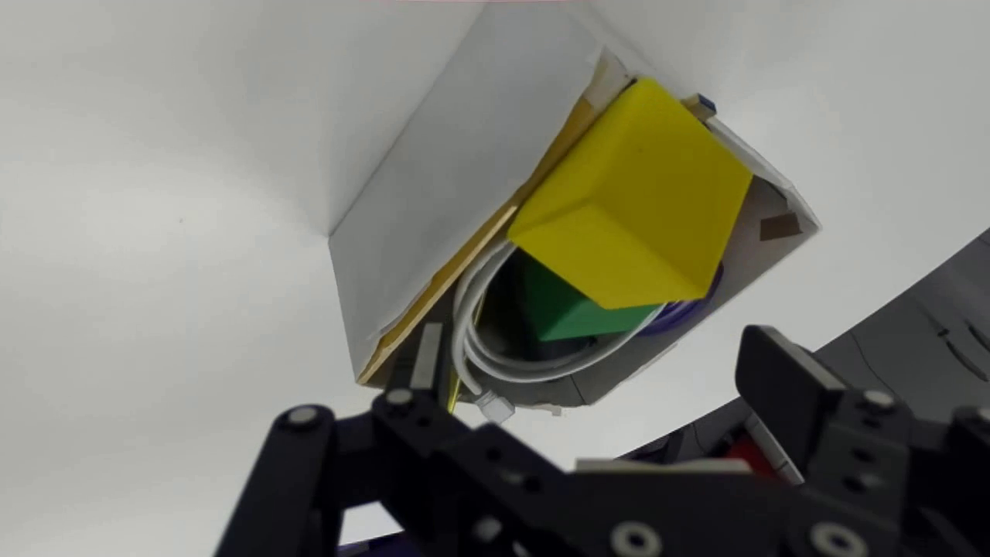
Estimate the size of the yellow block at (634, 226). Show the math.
Actual size ≈ 6.5 cm
Edge pixels: (579, 290), (712, 136)
Size in the image = sqrt((712 - 579)^2 + (290 - 136)^2) = 203 px
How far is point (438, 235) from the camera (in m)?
0.213
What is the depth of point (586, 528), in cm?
7.3
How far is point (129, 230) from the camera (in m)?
0.259
